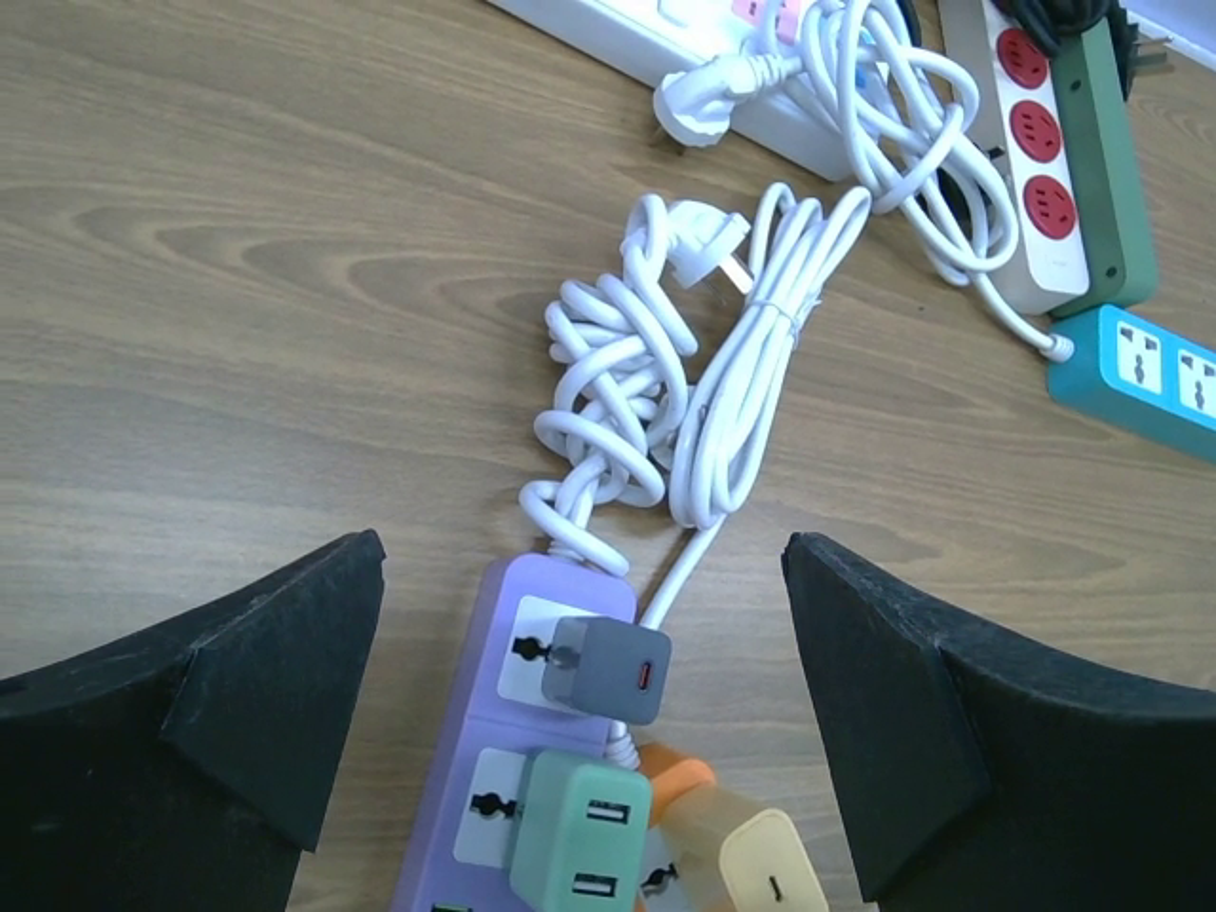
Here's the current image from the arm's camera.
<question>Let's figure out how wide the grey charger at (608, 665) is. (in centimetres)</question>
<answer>4 centimetres.</answer>
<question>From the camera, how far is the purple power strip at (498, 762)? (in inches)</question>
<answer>9 inches.</answer>
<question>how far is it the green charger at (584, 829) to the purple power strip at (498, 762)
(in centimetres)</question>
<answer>4 centimetres.</answer>
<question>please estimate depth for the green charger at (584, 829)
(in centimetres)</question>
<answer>20 centimetres.</answer>
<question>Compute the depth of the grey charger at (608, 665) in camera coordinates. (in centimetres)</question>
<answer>22 centimetres.</answer>
